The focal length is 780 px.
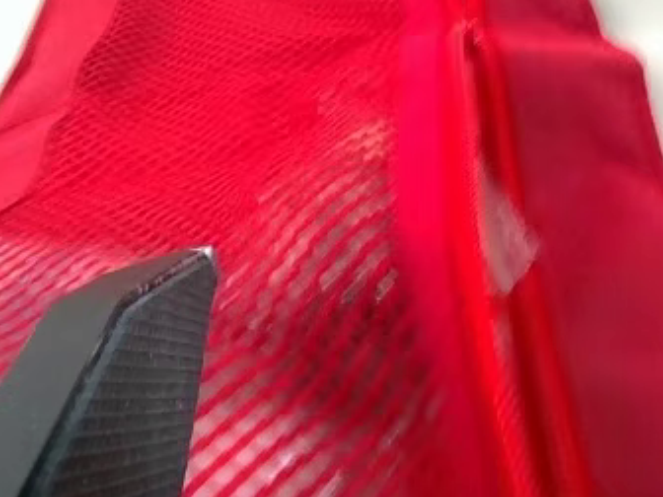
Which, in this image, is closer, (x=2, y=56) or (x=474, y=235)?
(x=474, y=235)

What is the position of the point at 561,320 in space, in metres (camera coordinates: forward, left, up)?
(0.131, -0.040, -0.012)

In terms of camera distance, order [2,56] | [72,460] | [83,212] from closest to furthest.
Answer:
[72,460]
[83,212]
[2,56]

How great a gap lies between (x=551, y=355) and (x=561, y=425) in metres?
0.012

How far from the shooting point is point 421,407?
0.123 meters

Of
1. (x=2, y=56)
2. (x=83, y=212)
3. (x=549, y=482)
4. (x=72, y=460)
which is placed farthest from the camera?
(x=2, y=56)

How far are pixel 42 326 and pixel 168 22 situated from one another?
6.83 inches

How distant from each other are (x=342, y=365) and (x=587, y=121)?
7.9cm

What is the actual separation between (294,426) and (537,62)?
0.332ft

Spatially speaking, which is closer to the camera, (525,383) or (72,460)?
(72,460)

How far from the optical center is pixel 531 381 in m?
0.123

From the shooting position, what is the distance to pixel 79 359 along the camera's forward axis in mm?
71

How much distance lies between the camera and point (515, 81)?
0.168 meters

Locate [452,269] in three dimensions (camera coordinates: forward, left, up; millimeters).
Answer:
(133, -21, -4)

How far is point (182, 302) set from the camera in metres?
0.093

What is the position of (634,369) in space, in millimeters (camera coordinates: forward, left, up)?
(124, -50, -20)

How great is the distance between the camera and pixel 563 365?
12.5 centimetres

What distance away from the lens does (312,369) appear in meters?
0.129

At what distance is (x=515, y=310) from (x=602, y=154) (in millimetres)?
48

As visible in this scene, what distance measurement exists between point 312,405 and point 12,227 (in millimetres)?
93

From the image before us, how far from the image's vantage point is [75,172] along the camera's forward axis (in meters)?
0.191

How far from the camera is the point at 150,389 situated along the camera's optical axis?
8.2 cm

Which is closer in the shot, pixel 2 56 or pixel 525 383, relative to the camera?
pixel 525 383
